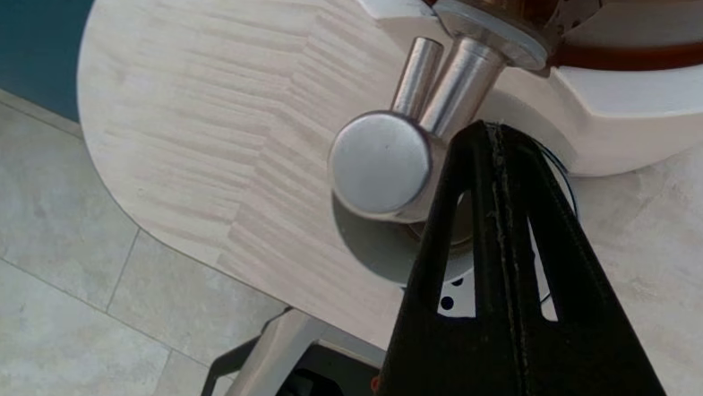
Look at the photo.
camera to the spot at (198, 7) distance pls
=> The range from the camera to the spot at (198, 7) is 0.466m.
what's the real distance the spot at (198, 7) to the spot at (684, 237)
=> The 3D distance between the spot at (198, 7) and the spot at (684, 237) comes to 0.394m.
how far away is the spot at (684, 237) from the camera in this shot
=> The spot at (684, 237) sits 0.338m from the camera.
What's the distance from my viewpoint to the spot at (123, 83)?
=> The depth of the spot at (123, 83) is 0.487m.
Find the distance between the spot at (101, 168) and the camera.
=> The camera is separated from the spot at (101, 168) by 0.490m.
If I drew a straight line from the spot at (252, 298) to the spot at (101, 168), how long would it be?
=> Taking depth into account, the spot at (252, 298) and the spot at (101, 168) are 0.802m apart.
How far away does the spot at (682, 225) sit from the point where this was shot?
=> Relative to the camera, the spot at (682, 225) sits at a depth of 0.339m.
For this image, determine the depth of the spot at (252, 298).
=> The z-distance from the camera to the spot at (252, 298) is 1.258m.
